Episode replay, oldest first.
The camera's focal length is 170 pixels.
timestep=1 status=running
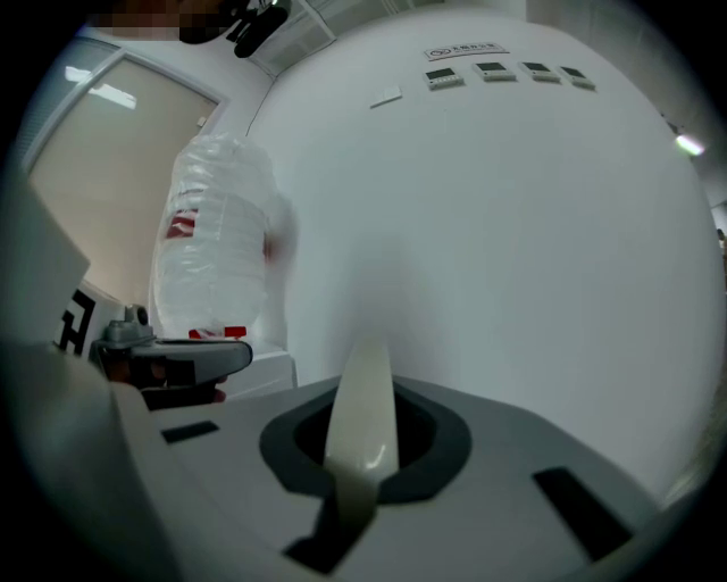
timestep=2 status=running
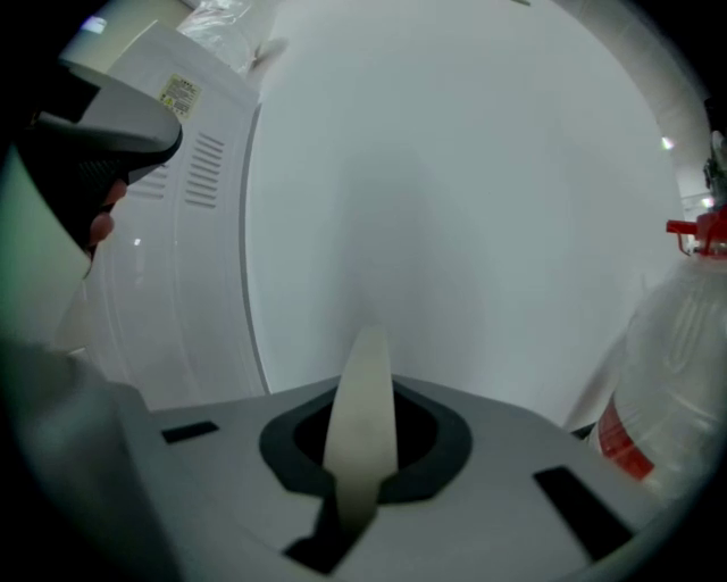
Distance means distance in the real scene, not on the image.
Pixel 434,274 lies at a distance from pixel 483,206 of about 10 centimeters.
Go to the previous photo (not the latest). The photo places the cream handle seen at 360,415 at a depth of 6 centimeters.
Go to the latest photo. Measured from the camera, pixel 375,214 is 19 centimeters away.
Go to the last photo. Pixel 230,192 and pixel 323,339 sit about 28 centimeters from each other.
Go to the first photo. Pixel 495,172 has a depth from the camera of 19 centimeters.
